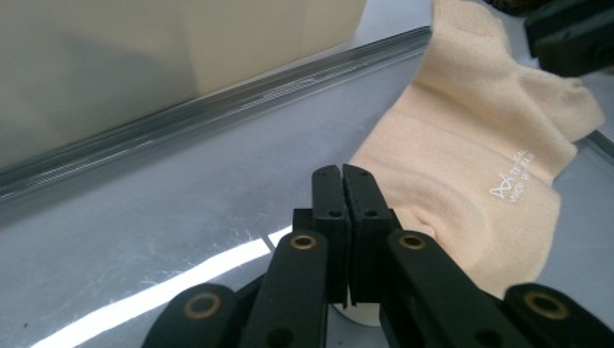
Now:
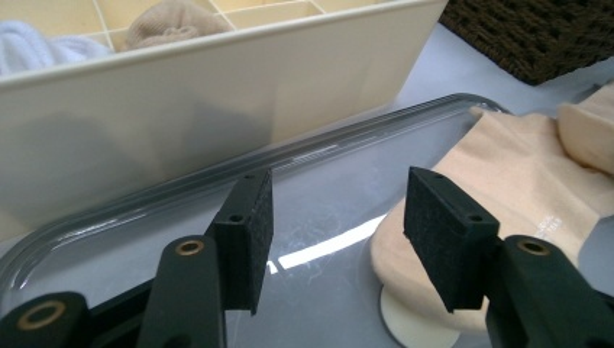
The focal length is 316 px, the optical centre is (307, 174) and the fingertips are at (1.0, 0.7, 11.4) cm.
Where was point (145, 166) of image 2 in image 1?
[25, 122]
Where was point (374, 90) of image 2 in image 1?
[320, 27]
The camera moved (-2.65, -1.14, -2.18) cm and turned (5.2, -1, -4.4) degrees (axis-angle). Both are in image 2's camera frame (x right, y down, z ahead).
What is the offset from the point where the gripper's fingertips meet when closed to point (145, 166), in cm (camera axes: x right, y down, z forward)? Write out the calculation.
In image 1: (25, 122)
Lens distortion: small
Without the rotation = (25, 122) rotated by (-5.2, 1, 4.4) degrees = (42, 131)
Shift in x = 42 − 145 = -103 px
Pixels from centre = 42 − 307 = -265 px
Depth = (focal length × move right − pixels from centre × move ahead) / shift = (316 × (-2.65) − (-265) × (-2.18)) / (-103) = (-837.4 − 577.7) / (-103) = -1415.1 / (-103) = 13.7 cm
Right of the camera = (x − centre x) × depth / focal length = (145 − 307) × 13.7 / 316 = -7.0 cm
Down from the camera = (y − centre y) × depth / focal length = (166 − 174) × 13.7 / 316 = -0.3 cm
Offset = (right, down, depth) − fingertips = (-7.0, -0.3, 13.7) − (1.0, 0.7, 11.4) = (-8.0, -1.0, 2.3) cm
Between the fingers? no
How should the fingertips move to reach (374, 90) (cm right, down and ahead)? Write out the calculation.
In image 1: (320, 27)
Lens distortion: small
Without the rotation = (320, 27) rotated by (-5.2, 1, 4.4) degrees = (335, 62)
Shift in x = 335 − 374 = -39 px
Pixels from centre = 335 − 307 = 28 px
Depth = (focal length × move right − pixels from centre × move ahead) / shift = (316 × (-2.65) − 28 × (-2.18)) / (-39) = (-837.4 − (-61.04)) / (-39) = -776.36 / (-39) = 19.9 cm
Right of the camera = (x − centre x) × depth / focal length = (374 − 307) × 19.9 / 316 = 4.2 cm
Down from the camera = (y − centre y) × depth / focal length = (90 − 174) × 19.9 / 316 = -5.3 cm
Offset = (right, down, depth) − fingertips = (4.2, -5.3, 19.9) − (1.0, 0.7, 11.4) = (3.2, -6.0, 8.5) cm
Between the fingers? no
